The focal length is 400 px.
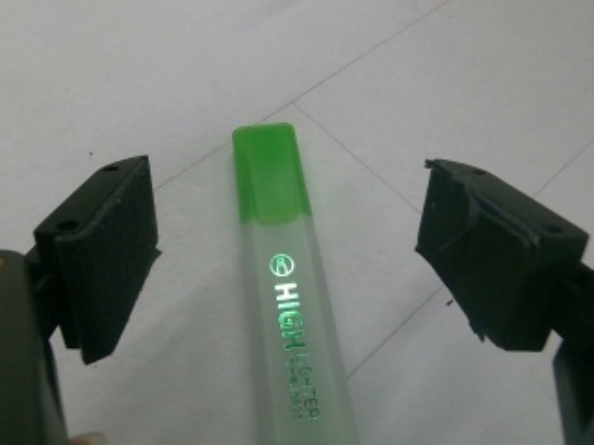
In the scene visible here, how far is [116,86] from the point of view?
175 millimetres

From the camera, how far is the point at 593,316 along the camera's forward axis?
0.236 ft

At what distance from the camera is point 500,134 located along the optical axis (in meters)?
0.175

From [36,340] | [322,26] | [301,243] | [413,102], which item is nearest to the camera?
[36,340]

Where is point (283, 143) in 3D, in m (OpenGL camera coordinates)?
(-0.006, 0.029, -0.148)

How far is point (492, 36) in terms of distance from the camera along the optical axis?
20.6 centimetres

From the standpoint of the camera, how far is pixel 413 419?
0.393ft

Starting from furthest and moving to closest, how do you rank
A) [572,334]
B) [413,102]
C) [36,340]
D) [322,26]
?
[322,26] > [413,102] > [572,334] > [36,340]

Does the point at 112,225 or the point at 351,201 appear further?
the point at 351,201

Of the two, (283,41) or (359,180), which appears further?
(283,41)

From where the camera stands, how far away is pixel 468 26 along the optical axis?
0.208 metres

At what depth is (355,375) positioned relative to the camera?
124mm

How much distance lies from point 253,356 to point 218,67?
131 mm

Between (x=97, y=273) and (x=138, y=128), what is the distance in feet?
0.349

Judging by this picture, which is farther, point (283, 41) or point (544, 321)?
point (283, 41)

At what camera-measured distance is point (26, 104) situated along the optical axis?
0.545 feet

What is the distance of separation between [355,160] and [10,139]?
0.143 m

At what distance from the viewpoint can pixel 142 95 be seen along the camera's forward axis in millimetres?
173

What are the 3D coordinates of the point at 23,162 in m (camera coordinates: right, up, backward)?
(-0.111, 0.025, -0.152)

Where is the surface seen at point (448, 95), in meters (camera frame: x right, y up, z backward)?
(0.066, 0.056, -0.184)

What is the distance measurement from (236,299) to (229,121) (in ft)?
0.255

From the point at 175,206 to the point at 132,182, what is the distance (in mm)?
57
